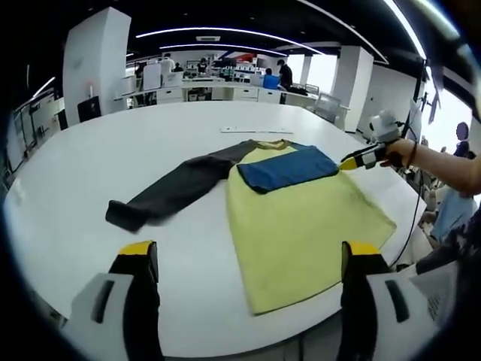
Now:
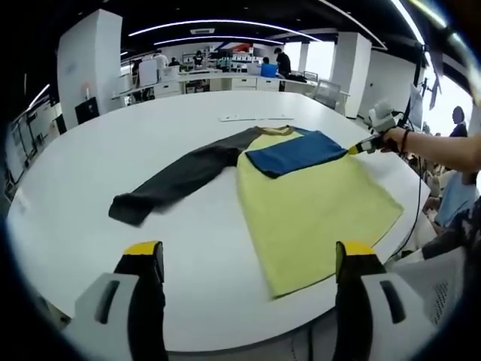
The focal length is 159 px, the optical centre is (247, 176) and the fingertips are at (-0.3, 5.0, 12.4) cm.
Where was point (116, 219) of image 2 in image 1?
[113, 223]
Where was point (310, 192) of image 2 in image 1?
[300, 209]
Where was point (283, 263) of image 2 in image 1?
[267, 280]
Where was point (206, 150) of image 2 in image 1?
[200, 161]
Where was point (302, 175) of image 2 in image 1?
[293, 191]
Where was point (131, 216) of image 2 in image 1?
[127, 222]
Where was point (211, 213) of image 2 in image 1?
[203, 226]
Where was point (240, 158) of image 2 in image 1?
[232, 171]
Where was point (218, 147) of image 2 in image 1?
[211, 159]
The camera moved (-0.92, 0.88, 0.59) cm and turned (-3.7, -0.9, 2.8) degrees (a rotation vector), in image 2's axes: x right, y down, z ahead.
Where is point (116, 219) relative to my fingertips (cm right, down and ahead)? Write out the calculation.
Same point in image 1: (113, 223)
Lens distortion: too large to triangulate
Depth ≈ 20.0 cm
Right of the camera ≈ -23.0 cm
Down from the camera ≈ 7.5 cm
Offset = (right, down, depth) − fingertips = (-23.0, 7.5, 20.0) − (-0.3, 5.0, 12.4) = (-22.7, 2.5, 7.6) cm
Between the fingers? no
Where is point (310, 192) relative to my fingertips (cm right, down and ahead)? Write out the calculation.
Same point in image 1: (300, 209)
Lens distortion: small
Without the rotation = (300, 209) rotated by (3.7, 0.9, -2.8) degrees = (303, 196)
Shift in x = 303 − 310 = -7 px, too small to triangulate
Depth ≈ 28.4 cm
Right of the camera ≈ 12.0 cm
Down from the camera ≈ 3.1 cm
Offset = (right, down, depth) − fingertips = (12.0, 3.1, 28.4) − (-0.3, 5.0, 12.4) = (12.3, -1.9, 16.0) cm
Between the fingers? no
